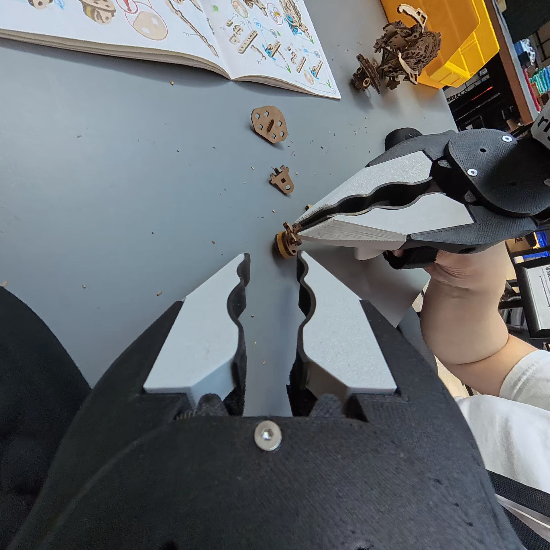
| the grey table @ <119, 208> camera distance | 0.120 metres |
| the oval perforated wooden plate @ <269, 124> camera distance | 0.182 metres |
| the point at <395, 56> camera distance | 0.327 metres |
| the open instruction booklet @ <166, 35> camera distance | 0.141 metres |
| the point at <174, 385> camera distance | 0.064 metres |
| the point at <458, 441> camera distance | 0.052 metres |
